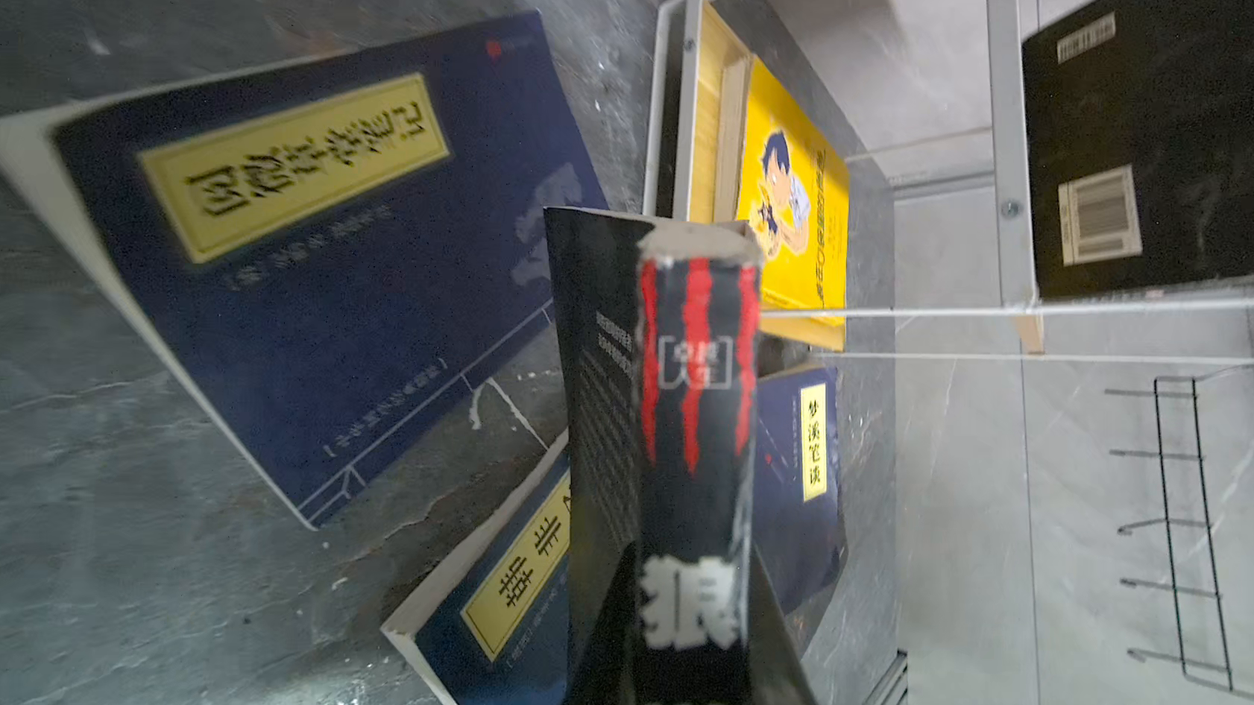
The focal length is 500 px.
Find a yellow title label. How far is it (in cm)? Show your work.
Pixel: (237, 182)
Edges: (164, 210), (435, 116)
Size in the image = sqrt((435 - 164)^2 + (210 - 116)^2) = 287 px
Physical size: about 8.9 cm
Distance from the camera = focal length * physical size / size in the image = 500 * 8.9 / 287 = 15.5 cm
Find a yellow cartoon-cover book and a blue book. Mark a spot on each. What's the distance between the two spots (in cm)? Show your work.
Yellow cartoon-cover book: at (793, 194), depth: about 39.6 cm
Blue book: at (301, 215), depth: about 16.2 cm
Gap across the image: about 21.2 cm
Depth gap = 39.6 - 16.2 = 23.4 cm
Distance = sqrt(gap across the image^2 + depth gap^2) = sqrt(21.2^2 + 23.4^2) = 31.6 cm
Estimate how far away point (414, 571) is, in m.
0.202
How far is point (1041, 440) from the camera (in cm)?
76.0
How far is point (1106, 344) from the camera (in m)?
0.736
